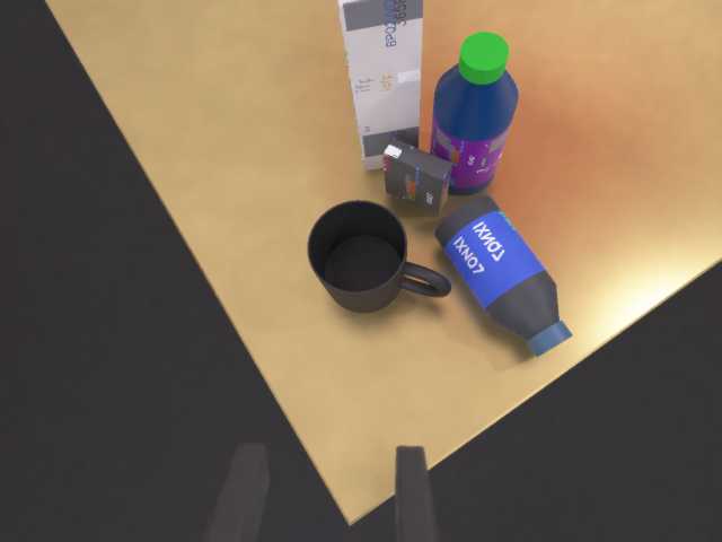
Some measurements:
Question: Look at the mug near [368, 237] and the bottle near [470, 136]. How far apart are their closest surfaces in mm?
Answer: 66

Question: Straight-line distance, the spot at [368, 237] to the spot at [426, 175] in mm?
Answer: 77

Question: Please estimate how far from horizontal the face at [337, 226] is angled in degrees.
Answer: 87

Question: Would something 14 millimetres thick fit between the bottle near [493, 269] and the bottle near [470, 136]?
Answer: Yes.

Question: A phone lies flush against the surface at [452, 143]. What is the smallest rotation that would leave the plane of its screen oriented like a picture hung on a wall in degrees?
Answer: 0

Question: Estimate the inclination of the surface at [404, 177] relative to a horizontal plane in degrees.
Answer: 90

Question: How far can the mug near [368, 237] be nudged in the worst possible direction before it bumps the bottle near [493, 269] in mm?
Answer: 15

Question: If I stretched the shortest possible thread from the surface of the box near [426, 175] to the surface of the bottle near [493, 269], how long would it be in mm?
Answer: 21

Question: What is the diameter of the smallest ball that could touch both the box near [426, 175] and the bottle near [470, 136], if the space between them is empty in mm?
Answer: 8

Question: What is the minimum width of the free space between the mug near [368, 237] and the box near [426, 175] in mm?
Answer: 39

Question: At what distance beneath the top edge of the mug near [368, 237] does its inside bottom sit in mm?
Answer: 58

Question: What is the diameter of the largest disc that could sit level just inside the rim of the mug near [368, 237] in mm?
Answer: 69

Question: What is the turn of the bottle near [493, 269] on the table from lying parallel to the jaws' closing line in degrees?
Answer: 60

